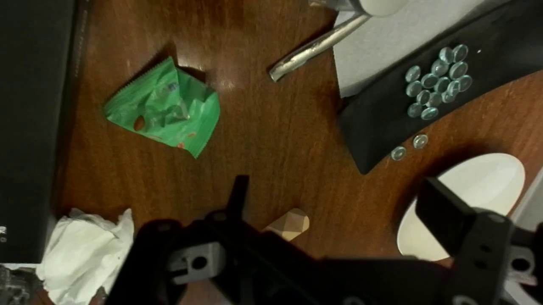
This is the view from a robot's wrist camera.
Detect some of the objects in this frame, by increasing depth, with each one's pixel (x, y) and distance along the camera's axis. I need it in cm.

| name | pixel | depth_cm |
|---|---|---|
| green snack packet | [166, 104] | 26.4 |
| white paper towel | [379, 43] | 31.7 |
| clear glass bead | [446, 54] | 33.0 |
| clear glass bead | [460, 52] | 33.5 |
| clear glass bead | [413, 73] | 33.6 |
| clear glass bead | [439, 68] | 33.8 |
| crumpled white tissue | [85, 253] | 34.0 |
| black curved tray | [505, 42] | 34.4 |
| clear glass bead | [429, 80] | 34.4 |
| clear glass bead | [459, 69] | 34.5 |
| clear glass bead | [414, 88] | 34.5 |
| clear glass bead | [443, 83] | 34.9 |
| clear glass bead | [423, 97] | 35.3 |
| clear glass bead | [466, 81] | 35.7 |
| clear glass bead | [435, 100] | 35.8 |
| clear glass bead | [415, 110] | 36.1 |
| clear glass bead | [430, 113] | 36.4 |
| clear glass bead | [399, 152] | 40.8 |
| white oval dish | [494, 182] | 47.9 |

